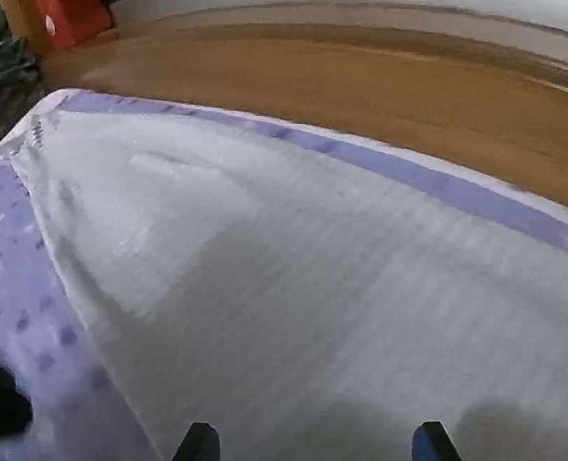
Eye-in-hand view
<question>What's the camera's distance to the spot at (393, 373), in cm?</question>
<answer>14.1 centimetres</answer>
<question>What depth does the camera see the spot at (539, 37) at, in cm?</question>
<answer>22.6 centimetres</answer>
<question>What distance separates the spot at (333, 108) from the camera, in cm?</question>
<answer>27.6 centimetres</answer>
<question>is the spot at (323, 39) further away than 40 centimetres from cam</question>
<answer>no</answer>
